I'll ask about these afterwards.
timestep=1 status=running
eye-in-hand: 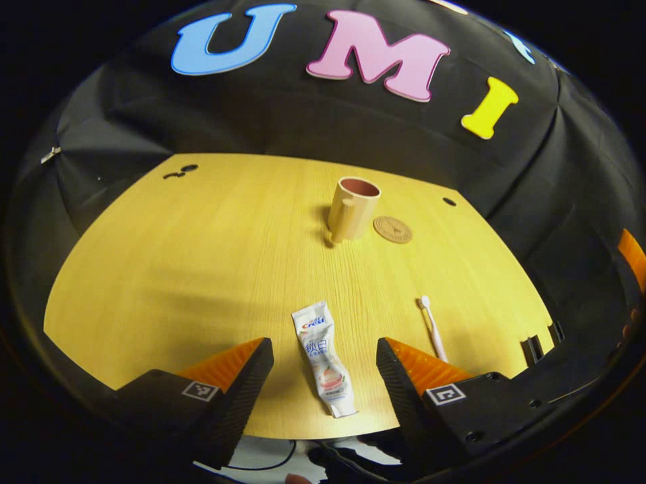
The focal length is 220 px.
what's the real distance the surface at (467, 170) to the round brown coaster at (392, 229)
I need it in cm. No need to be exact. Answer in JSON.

{"answer_cm": 51}

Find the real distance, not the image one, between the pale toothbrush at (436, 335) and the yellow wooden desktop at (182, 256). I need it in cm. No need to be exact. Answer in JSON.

{"answer_cm": 42}

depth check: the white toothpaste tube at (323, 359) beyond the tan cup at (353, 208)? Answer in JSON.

{"answer": false}

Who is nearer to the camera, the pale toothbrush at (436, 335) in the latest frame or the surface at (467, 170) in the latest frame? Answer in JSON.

{"answer": "pale toothbrush at (436, 335) in the latest frame"}

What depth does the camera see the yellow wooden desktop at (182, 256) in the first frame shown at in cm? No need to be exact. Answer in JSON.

{"answer_cm": 30}

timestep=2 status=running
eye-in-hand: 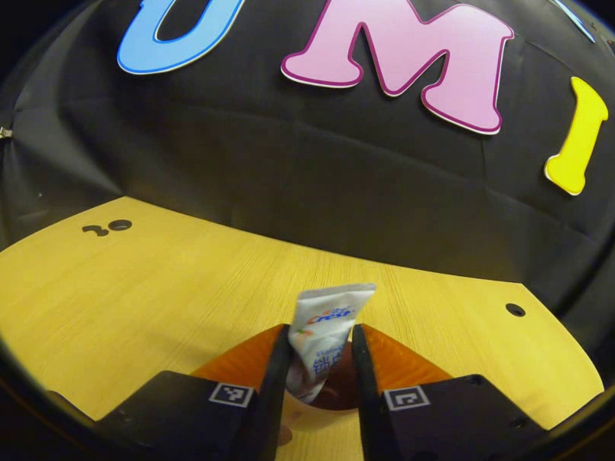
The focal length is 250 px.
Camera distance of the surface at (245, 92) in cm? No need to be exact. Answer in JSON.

{"answer_cm": 31}

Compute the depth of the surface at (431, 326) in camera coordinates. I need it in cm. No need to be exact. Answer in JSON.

{"answer_cm": 31}

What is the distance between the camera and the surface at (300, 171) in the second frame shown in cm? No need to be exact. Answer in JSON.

{"answer_cm": 39}

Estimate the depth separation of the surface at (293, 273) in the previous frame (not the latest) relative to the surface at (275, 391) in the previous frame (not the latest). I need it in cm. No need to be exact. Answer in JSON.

{"answer_cm": 14}

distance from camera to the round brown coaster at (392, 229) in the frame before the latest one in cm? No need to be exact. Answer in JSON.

{"answer_cm": 44}

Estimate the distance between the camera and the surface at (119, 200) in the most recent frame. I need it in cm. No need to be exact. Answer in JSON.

{"answer_cm": 51}

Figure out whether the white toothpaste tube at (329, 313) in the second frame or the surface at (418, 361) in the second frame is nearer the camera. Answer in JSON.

{"answer": "surface at (418, 361) in the second frame"}

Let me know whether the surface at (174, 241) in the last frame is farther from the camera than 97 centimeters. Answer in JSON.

{"answer": false}

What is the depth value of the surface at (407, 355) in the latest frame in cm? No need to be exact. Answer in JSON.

{"answer_cm": 10}

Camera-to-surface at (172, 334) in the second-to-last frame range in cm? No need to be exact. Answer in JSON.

{"answer_cm": 20}

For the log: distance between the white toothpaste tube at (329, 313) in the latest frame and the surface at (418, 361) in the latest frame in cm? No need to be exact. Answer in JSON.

{"answer_cm": 5}

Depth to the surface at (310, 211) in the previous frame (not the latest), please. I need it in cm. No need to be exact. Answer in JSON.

{"answer_cm": 44}

